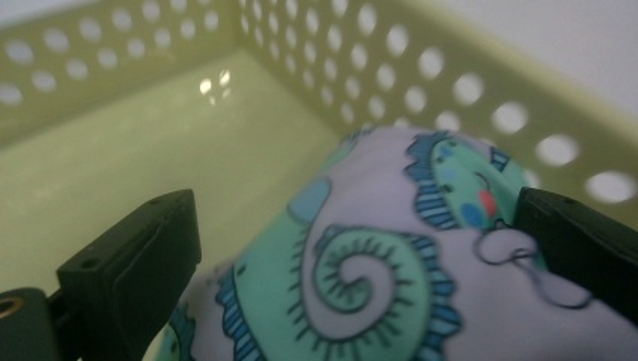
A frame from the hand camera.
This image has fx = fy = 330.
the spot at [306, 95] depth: 178mm
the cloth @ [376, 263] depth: 68mm
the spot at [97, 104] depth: 174mm
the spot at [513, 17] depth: 248mm
